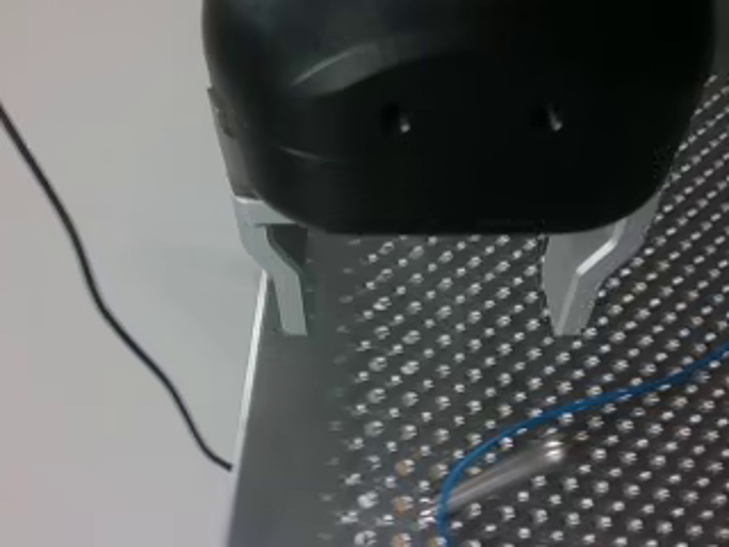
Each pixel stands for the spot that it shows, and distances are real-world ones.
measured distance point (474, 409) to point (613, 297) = 132 mm
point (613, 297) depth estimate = 469 mm
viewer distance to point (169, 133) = 477 mm
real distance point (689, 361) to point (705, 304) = 47 mm
